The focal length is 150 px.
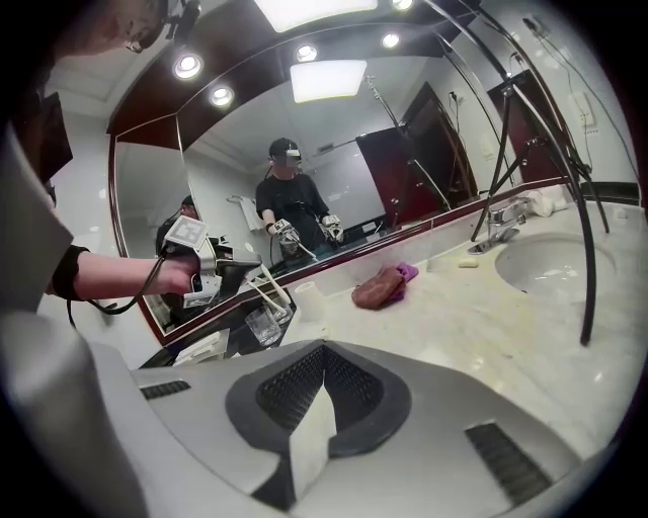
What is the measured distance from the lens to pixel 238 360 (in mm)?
68

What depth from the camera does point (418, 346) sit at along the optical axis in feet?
0.704

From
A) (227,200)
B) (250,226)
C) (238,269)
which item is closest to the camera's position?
(238,269)

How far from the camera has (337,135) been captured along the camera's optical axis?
1.658 m

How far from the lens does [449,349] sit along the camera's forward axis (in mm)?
178

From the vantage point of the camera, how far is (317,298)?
1.414ft

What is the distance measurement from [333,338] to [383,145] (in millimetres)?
2025

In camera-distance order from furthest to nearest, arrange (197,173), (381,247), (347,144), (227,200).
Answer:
(347,144), (227,200), (197,173), (381,247)

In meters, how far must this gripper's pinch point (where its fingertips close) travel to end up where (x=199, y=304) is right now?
0.243

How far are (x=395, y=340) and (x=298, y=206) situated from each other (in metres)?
1.045

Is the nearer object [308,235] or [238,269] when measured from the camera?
[238,269]

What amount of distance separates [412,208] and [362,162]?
3.949ft

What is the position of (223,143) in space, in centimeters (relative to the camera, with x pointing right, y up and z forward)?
(-94.4, 110.8, 103.9)

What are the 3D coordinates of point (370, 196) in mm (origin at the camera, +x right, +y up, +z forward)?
(734, 1086, 2340)

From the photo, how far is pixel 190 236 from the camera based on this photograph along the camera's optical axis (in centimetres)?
21.3

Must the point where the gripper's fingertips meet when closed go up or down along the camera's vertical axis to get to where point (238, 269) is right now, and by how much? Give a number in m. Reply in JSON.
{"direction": "up", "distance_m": 0.039}

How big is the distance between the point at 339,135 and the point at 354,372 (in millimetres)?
2366

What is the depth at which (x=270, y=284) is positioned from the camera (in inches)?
21.79

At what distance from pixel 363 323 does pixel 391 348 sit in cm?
10.5

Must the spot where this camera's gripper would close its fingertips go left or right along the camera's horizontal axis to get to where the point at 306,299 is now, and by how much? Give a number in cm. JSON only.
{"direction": "left", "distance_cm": 4.7}

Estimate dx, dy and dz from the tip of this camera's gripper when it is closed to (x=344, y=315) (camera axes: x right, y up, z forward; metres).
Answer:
(0.060, -0.091, 0.298)

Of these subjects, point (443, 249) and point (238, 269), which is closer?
point (238, 269)

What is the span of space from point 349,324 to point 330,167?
2537 mm

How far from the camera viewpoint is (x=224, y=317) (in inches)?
21.47

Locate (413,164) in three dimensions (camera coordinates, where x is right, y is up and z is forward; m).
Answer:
(0.461, 0.516, 0.653)

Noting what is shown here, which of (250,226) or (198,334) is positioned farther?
(250,226)

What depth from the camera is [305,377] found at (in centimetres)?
7.8
